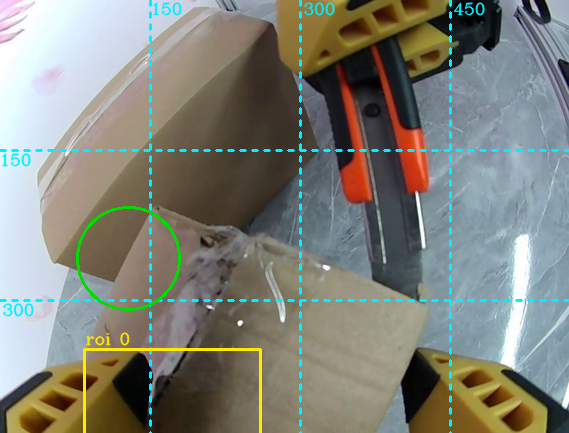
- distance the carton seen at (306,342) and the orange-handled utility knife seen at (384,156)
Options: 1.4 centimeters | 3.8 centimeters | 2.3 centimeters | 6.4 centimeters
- 6.4 centimeters
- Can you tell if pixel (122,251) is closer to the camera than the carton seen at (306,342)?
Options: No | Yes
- No
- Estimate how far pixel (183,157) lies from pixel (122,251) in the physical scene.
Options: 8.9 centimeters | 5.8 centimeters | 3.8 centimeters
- 8.9 centimeters
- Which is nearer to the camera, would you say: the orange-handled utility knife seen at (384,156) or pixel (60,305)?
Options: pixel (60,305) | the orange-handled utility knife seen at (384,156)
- the orange-handled utility knife seen at (384,156)
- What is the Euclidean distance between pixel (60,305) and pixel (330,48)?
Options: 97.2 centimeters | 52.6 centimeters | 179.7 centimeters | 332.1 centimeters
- 52.6 centimeters
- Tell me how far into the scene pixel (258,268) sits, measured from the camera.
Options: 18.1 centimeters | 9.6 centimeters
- 9.6 centimeters
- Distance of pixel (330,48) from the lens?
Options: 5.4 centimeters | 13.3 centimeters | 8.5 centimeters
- 8.5 centimeters
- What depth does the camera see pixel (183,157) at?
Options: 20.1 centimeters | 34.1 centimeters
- 20.1 centimeters
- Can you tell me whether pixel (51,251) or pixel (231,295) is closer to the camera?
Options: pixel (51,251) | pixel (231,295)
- pixel (231,295)
